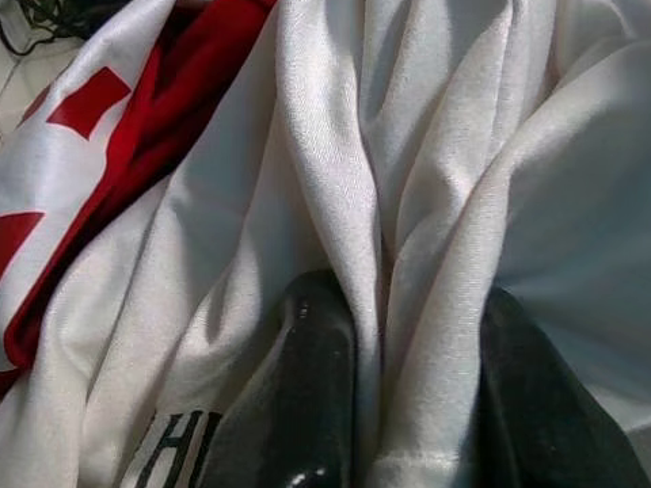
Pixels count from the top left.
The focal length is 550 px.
- how far away is the point seen at <499, 198> from the camera in this shot
- Roughly 79 millimeters
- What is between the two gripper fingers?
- Folds of white fabric
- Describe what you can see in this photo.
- Shiny white fabric lies in loose folds across most of the view, with a red and white patterned piece of fabric on the left. Two dark gripper fingers reach in from the bottom and press into the white folds. Part of some black lettering shows near the bottom, and something dark and green is in the top left corner.
